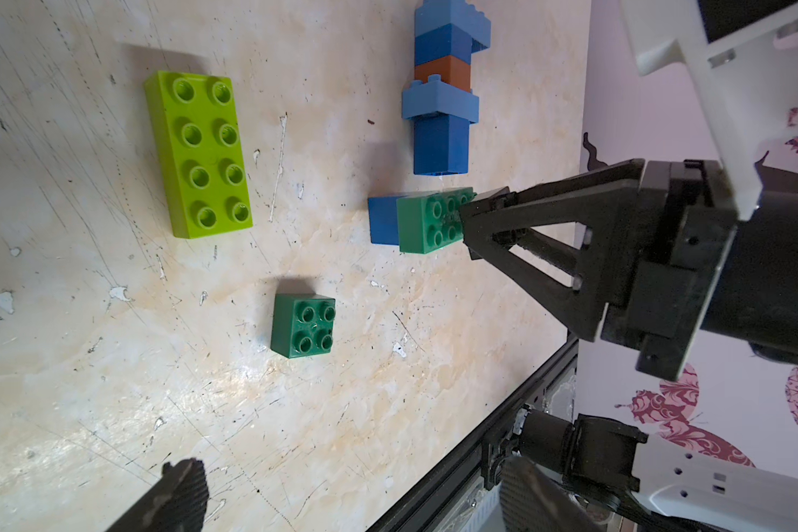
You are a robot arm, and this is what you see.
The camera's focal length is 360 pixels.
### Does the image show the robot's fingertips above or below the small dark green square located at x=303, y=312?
below

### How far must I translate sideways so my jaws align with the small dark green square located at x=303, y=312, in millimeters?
25 left

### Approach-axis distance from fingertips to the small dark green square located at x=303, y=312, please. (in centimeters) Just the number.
10.7

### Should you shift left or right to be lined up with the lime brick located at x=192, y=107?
left

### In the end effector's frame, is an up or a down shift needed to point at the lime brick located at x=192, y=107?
up

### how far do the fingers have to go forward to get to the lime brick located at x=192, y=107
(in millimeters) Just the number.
102

